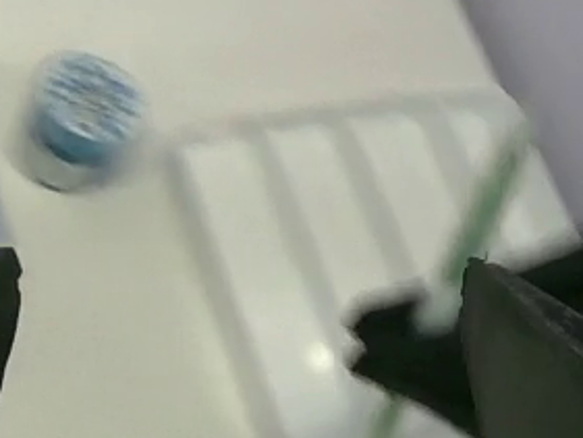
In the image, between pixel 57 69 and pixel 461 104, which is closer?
pixel 57 69

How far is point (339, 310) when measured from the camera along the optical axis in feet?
1.98

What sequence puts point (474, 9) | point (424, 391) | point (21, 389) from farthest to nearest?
1. point (474, 9)
2. point (21, 389)
3. point (424, 391)

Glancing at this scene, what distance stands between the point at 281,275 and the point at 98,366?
152 mm

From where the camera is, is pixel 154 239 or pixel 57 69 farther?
pixel 154 239

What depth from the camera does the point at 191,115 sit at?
61.2cm

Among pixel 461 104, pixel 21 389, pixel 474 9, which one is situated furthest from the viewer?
pixel 474 9

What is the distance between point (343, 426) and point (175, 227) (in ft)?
0.59

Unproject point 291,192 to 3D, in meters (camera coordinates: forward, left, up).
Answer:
(0.624, 0.000, 0.021)

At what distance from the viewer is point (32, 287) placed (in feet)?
1.63

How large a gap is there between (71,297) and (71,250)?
3.2 centimetres

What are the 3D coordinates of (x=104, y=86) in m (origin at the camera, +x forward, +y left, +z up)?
(0.500, 0.116, 0.083)

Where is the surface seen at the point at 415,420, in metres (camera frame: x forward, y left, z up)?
(0.600, -0.090, -0.145)

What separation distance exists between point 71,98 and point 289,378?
23.6 centimetres

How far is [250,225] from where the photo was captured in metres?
0.59

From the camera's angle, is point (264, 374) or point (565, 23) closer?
point (264, 374)

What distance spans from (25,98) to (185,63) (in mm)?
135

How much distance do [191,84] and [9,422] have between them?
0.938ft

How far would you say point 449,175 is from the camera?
0.72 meters

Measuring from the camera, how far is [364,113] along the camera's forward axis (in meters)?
0.69

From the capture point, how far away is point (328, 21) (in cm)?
73.2

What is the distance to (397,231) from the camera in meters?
0.66

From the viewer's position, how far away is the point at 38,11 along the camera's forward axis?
58.1cm
